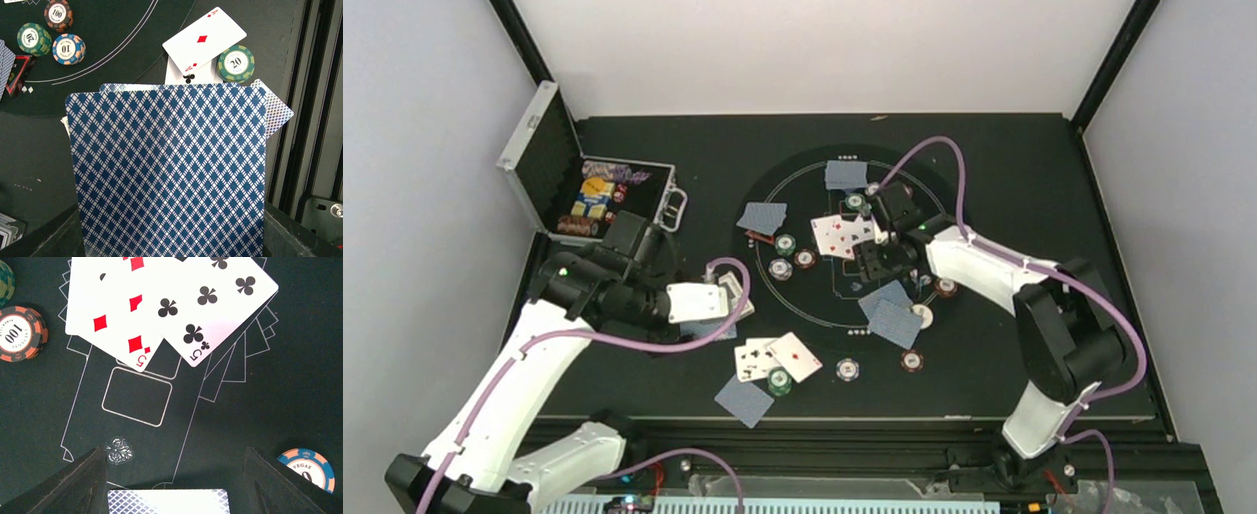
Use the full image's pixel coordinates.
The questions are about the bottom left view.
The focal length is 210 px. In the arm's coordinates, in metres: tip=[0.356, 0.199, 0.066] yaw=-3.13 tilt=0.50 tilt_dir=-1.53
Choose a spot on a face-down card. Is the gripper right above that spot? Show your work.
Face-down card: pixel (167, 502)
Spot straight below the gripper: (176, 436)
Gap right in the image ~ -0.006 m
Gap up in the image ~ -0.045 m
Image right, in the arm's axes = (cos(yaw), sin(yaw)) = (cos(-3.13), sin(-3.13)) = (-1.000, -0.012)
Image up, in the arm's axes = (-sin(yaw), cos(yaw)) = (0.012, -1.000)
Move = gap right * image right + gap up * image up = -0.006 * (-1.000, -0.012) + (-0.045) * (0.012, -1.000) = (0.005, 0.045) m
Target = tip + move = (0.356, 0.199) + (0.005, 0.045) = (0.361, 0.244) m
Distance to move = sqrt(0.005**2 + 0.045**2) = 0.045 m
Lined up (within 0.02 m)? 0.045 >= 0.02, so no
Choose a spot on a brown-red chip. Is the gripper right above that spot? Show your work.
Brown-red chip: pixel (18, 332)
Spot straight below the gripper: (176, 436)
Gap right in the image ~ -0.111 m
Gap up in the image ~ 0.074 m
Image right, in the arm's axes = (cos(yaw), sin(yaw)) = (cos(-3.13), sin(-3.13)) = (-1.000, -0.012)
Image up, in the arm's axes = (-sin(yaw), cos(yaw)) = (0.012, -1.000)
Move = gap right * image right + gap up * image up = -0.111 * (-1.000, -0.012) + 0.074 * (0.012, -1.000) = (0.112, -0.073) m
Target = tip + move = (0.356, 0.199) + (0.112, -0.073) = (0.468, 0.126) m
Distance to move = sqrt(0.112**2 + (-0.073)**2) = 0.134 m
Lined up (within 0.02 m)? 0.134 >= 0.02, so no
